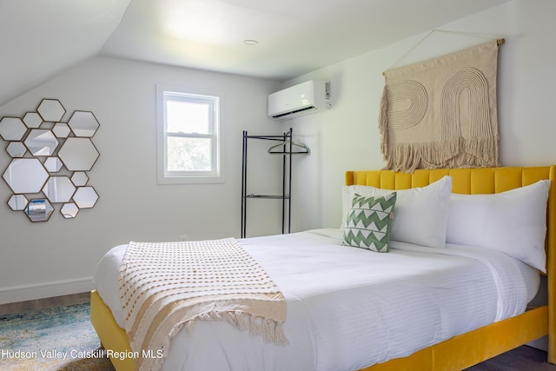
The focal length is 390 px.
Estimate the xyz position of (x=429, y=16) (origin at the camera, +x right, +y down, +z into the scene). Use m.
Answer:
(1.12, -1.24, 2.85)

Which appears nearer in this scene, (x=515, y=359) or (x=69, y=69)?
(x=515, y=359)

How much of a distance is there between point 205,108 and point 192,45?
1114 millimetres

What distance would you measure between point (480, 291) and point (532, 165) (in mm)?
987

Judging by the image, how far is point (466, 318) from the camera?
195cm

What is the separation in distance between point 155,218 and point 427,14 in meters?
3.16

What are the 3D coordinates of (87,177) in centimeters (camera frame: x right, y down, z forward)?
(-185, -8, 374)

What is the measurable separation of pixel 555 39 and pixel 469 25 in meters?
0.62

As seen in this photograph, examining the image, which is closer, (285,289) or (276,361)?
(276,361)

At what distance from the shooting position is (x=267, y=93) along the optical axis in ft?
15.7

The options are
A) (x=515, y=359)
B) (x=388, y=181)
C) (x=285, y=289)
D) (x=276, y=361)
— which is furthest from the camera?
(x=388, y=181)

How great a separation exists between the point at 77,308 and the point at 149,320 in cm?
227

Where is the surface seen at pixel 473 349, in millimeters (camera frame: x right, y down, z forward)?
(1007, 844, 1982)

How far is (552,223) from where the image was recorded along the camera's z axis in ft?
7.43

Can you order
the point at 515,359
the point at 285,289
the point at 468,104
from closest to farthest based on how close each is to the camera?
1. the point at 285,289
2. the point at 515,359
3. the point at 468,104

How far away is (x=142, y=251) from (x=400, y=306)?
1530mm

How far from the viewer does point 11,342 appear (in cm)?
258

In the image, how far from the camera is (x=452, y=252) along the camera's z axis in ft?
7.63

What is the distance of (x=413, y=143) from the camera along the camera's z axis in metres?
3.21

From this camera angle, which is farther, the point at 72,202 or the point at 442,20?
the point at 72,202

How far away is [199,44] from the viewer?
11.3 feet

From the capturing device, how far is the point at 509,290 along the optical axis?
6.95 feet

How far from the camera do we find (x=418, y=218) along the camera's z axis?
8.45ft
